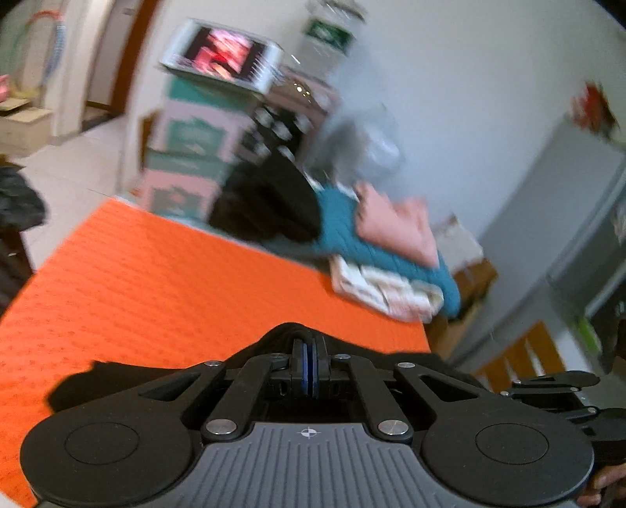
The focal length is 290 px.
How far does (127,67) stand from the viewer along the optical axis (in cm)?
227.4

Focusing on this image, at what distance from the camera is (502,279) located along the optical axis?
120.9 cm

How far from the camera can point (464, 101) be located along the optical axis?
0.99 meters

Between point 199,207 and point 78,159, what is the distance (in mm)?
2195

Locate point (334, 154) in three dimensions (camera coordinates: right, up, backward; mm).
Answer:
(95, 434, -1033)

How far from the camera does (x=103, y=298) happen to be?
14.36 inches

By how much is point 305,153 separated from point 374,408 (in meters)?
0.96

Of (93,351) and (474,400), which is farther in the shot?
(93,351)

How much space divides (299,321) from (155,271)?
0.28 meters

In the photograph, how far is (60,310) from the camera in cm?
30.7

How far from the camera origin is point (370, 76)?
3.122ft

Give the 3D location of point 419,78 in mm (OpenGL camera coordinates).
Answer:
(451, 784, -944)

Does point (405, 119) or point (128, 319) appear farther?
point (405, 119)

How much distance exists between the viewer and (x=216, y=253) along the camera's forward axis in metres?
0.56

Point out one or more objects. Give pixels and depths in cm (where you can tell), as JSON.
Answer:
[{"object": "black garment", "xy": [116, 381]}, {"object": "orange mat", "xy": [176, 281], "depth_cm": 46.3}]

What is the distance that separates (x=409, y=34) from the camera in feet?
2.72

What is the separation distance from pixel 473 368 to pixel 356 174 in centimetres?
108.4

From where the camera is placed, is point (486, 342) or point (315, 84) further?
point (486, 342)
